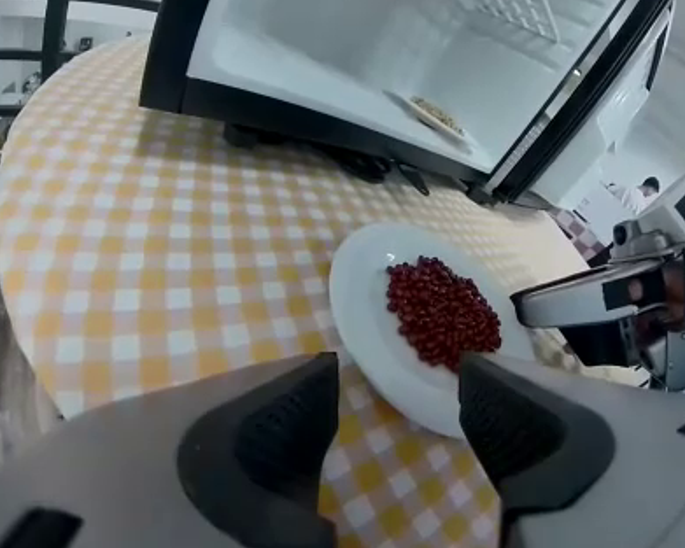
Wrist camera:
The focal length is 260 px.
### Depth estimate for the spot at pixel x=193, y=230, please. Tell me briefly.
Maybe 13.7cm.

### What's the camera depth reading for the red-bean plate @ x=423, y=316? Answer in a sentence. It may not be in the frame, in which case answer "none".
That's 14.7cm.

